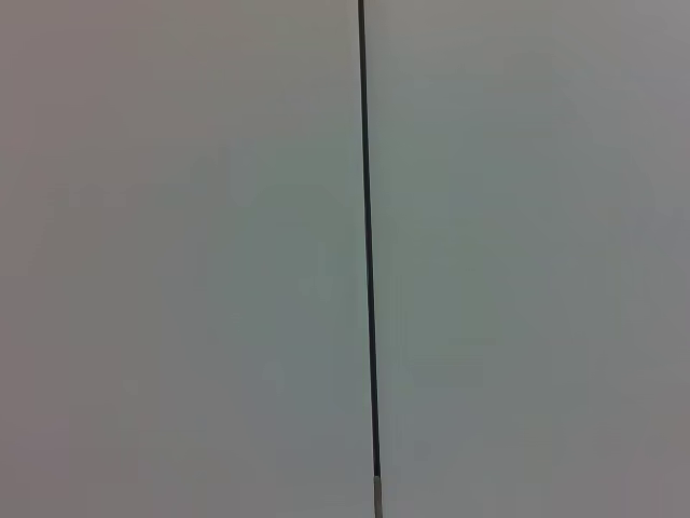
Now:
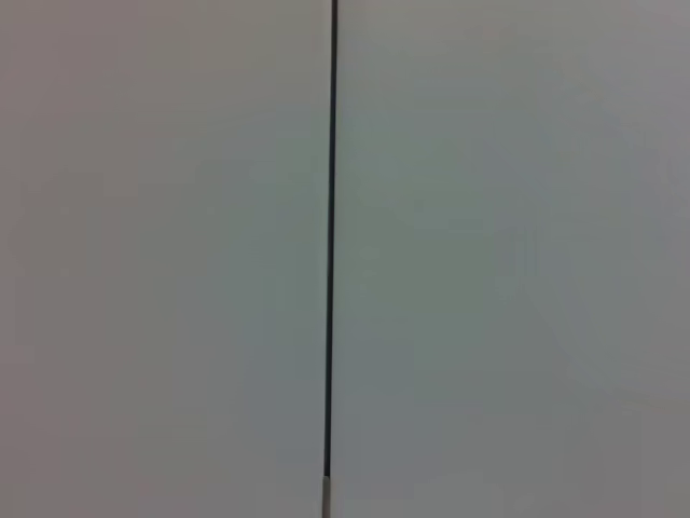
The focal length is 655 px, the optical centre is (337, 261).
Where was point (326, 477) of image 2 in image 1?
[376, 477]
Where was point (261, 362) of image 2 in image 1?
[311, 370]
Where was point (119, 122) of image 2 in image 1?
[172, 155]
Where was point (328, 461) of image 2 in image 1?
[377, 461]
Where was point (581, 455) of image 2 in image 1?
[617, 448]
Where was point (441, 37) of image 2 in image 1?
[465, 61]
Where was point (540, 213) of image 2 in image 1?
[567, 221]
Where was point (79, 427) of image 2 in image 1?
[147, 437]
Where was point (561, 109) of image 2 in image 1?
[581, 123]
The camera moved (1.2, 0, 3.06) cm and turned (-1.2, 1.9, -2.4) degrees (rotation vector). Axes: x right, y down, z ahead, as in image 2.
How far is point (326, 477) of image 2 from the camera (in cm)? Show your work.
Same point in image 1: (376, 477)
Lens distortion: small
Without the rotation = (376, 477) rotated by (1.2, -1.9, 2.4) degrees = (345, 463)
Shift in x = 345 - 326 = 19 px
Pixels from centre = 345 - 337 = 8 px
Depth = (focal length * move right - pixels from centre * move ahead) / shift = (655 * 1.2 - 8 * 3.06) / 19 = (786 - 24.48) / 19 = 761.52 / 19 = 40.1 cm
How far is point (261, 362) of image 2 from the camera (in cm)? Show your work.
Same point in image 1: (311, 370)
Lens distortion: small
Without the rotation = (311, 370) rotated by (1.2, -1.9, 2.4) degrees = (285, 355)
Shift in x = 285 - 261 = 24 px
Pixels from centre = 285 - 337 = -52 px
Depth = (focal length * move right - pixels from centre * move ahead) / shift = (655 * 1.2 - (-52) * 3.06) / 24 = (786 - (-159.12)) / 24 = 945.12 / 24 = 39.4 cm
